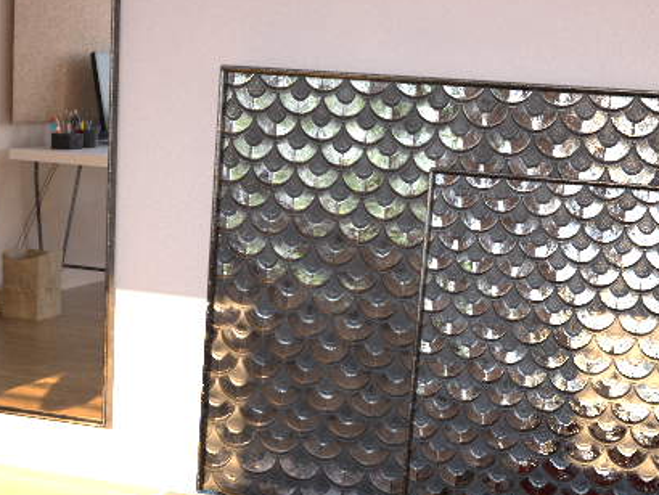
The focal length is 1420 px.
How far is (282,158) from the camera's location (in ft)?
12.8

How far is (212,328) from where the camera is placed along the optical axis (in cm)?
401

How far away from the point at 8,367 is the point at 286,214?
3.57ft

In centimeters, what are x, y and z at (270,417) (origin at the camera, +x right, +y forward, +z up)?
(-16, 395, -46)

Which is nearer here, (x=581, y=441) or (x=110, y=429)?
(x=581, y=441)

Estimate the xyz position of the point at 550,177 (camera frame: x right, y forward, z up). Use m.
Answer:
(0.55, 3.50, 0.17)

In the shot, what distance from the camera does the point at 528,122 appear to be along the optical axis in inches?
142

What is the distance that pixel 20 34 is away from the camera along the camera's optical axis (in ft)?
14.0

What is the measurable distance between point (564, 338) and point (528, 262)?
0.21 m

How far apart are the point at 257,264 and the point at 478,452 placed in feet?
2.67

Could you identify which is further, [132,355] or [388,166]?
[132,355]

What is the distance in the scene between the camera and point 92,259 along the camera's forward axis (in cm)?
427

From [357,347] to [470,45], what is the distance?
0.86m

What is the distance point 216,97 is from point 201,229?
377 millimetres

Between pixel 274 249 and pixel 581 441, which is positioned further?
pixel 274 249

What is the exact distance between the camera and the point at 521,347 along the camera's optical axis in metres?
3.54

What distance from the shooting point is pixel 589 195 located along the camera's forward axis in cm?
348

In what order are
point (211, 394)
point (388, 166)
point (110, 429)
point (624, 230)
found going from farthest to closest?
point (110, 429) > point (211, 394) > point (388, 166) > point (624, 230)

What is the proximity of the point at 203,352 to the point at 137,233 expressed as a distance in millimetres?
439

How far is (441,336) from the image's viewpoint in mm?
3630

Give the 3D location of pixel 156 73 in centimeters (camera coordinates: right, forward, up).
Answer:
(-48, 413, 50)

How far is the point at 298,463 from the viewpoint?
12.9 feet

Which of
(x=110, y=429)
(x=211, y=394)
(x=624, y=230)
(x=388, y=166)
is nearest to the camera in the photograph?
(x=624, y=230)
